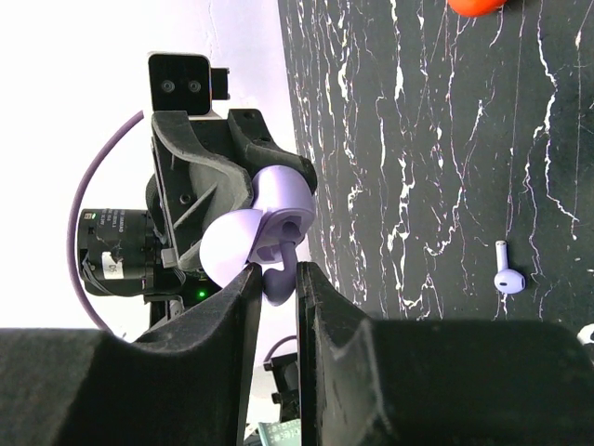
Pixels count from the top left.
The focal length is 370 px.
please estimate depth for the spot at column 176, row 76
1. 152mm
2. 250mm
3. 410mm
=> 2. 250mm
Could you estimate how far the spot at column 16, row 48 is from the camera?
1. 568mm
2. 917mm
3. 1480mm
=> 1. 568mm
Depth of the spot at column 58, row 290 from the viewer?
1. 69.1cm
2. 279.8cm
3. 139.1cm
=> 1. 69.1cm
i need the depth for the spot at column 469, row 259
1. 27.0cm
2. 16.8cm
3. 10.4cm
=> 1. 27.0cm
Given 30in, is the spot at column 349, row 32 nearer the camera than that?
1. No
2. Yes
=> 2. Yes
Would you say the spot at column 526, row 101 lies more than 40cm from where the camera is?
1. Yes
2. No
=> 2. No
